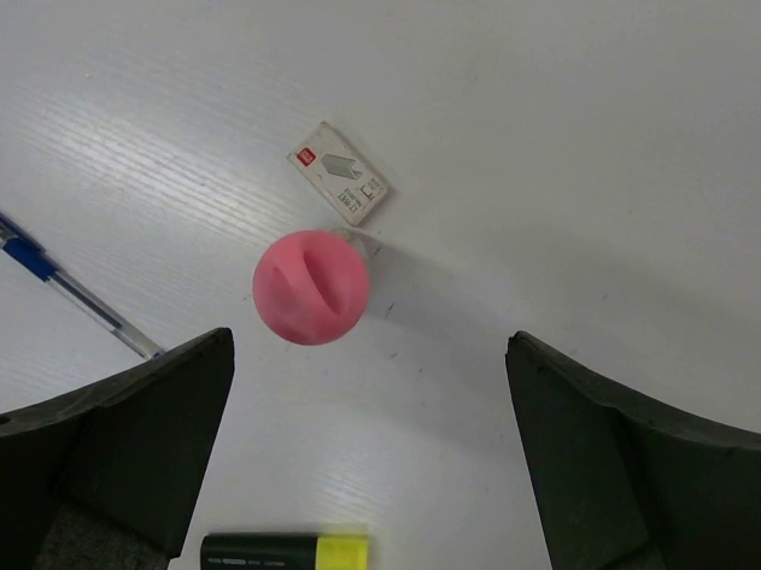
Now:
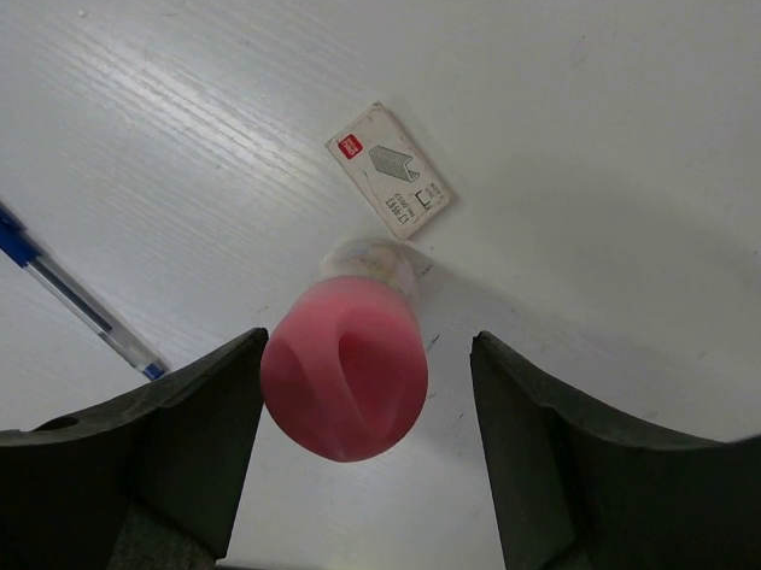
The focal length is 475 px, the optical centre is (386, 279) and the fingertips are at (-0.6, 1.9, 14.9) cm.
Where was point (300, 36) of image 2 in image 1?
[261, 79]
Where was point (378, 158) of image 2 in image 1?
[328, 163]
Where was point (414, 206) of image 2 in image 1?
[360, 198]
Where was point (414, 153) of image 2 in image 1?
[356, 157]
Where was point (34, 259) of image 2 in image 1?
[54, 274]
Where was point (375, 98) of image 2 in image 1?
[322, 118]
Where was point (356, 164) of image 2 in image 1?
[312, 169]
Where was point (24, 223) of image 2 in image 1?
[43, 245]
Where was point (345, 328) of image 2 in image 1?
[307, 247]
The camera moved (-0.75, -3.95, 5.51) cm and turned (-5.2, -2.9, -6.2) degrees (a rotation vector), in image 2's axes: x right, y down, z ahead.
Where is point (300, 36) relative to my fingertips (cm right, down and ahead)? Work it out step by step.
In image 1: (261, 79)
Lens distortion: small, but there's too little parallax to triangulate reliably
Estimated depth ≈ 21.3 cm
Right of the camera = (x - centre x) × depth / focal length = (300 - 386) × 21.3 / 475 = -3.9 cm
Down from the camera = (y - centre y) × depth / focal length = (36 - 279) × 21.3 / 475 = -10.9 cm
Offset = (right, down, depth) - fingertips = (-3.9, -10.9, 21.3) - (-0.6, 1.9, 14.9) = (-3.3, -12.8, 6.4) cm
Between the fingers? no
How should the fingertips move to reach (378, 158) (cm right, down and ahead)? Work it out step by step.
In image 1: (328, 163)
Lens distortion: small
Without the rotation = (328, 163) rotated by (5.2, 2.9, 6.2) degrees = (366, 112)
Parallax in y = 112 - 158 = -46 px
Pixels from centre = 112 - 279 = -167 px
Depth = (focal length × move down - pixels from centre × move ahead) / parallax = (475 × (-3.95) - (-167) × 5.51) / (-46) = (-1876.25 - (-920.17)) / (-46) = -956.08 / (-46) = 20.8 cm
Right of the camera = (x - centre x) × depth / focal length = (378 - 386) × 20.8 / 475 = -0.4 cm
Down from the camera = (y - centre y) × depth / focal length = (158 - 279) × 20.8 / 475 = -5.3 cm
Offset = (right, down, depth) - fingertips = (-0.4, -5.3, 20.8) - (-0.6, 1.9, 14.9) = (0.2, -7.2, 5.9) cm
Between the fingers? no
